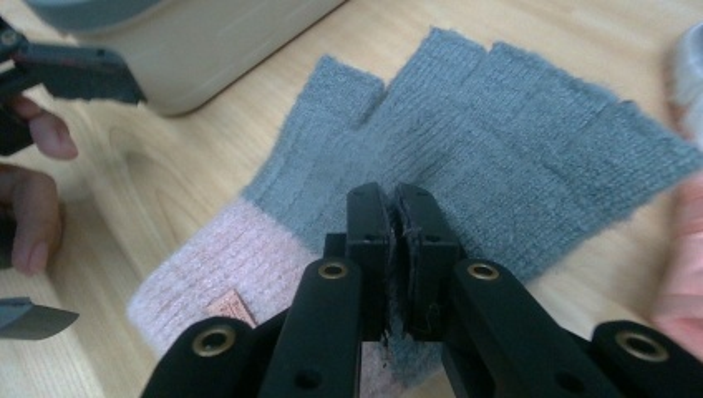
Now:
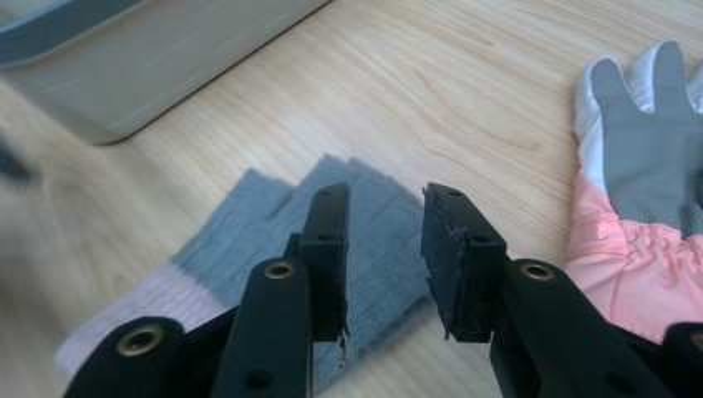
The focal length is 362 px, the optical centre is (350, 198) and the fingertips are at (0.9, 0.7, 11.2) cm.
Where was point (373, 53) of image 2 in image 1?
[443, 22]
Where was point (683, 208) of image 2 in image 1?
out of view
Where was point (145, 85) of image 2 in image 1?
[217, 54]
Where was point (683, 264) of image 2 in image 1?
out of view
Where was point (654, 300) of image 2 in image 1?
out of view
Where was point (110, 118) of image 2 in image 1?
[183, 89]
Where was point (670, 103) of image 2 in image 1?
out of view
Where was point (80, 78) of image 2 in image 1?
[161, 46]
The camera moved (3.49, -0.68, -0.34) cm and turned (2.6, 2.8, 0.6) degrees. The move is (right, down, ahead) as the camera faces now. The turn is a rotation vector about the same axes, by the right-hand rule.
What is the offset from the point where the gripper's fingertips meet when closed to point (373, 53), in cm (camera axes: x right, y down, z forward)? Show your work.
Same point in image 1: (443, 22)
Lens distortion: small
Corrected for the turn = (443, 22) rotated by (-2.6, -2.8, -0.6) degrees = (421, 43)
Shift in x = 421 - 373 = 48 px
Pixels from centre = 421 - 350 = 71 px
Depth = (focal length · move right - pixels from centre · move ahead) / shift = (362 · 3.49 - 71 · (-0.34)) / 48 = (1263.38 - (-24.14)) / 48 = 1287.52 / 48 = 26.8 cm
Right of the camera = (x - centre x) · depth / focal length = (373 - 350) · 26.8 / 362 = 1.7 cm
Down from the camera = (y - centre y) · depth / focal length = (53 - 198) · 26.8 / 362 = -10.7 cm
Offset = (right, down, depth) - fingertips = (1.7, -10.7, 26.8) - (0.9, 0.7, 11.2) = (0.8, -11.4, 15.6) cm
Between the fingers? no
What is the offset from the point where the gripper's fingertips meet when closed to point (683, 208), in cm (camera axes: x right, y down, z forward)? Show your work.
Same point in image 1: out of view, so can't triangulate
Depth by eye ≈ 15.2 cm
Right of the camera = (x - centre x) · depth / focal length = (683 - 350) · 15.2 / 362 = 14.0 cm
Down from the camera = (y - centre y) · depth / focal length = (208 - 198) · 15.2 / 362 = 0.4 cm
Offset = (right, down, depth) - fingertips = (14.0, 0.4, 15.2) - (0.9, 0.7, 11.2) = (13.1, -0.3, 4.0) cm
Between the fingers? no
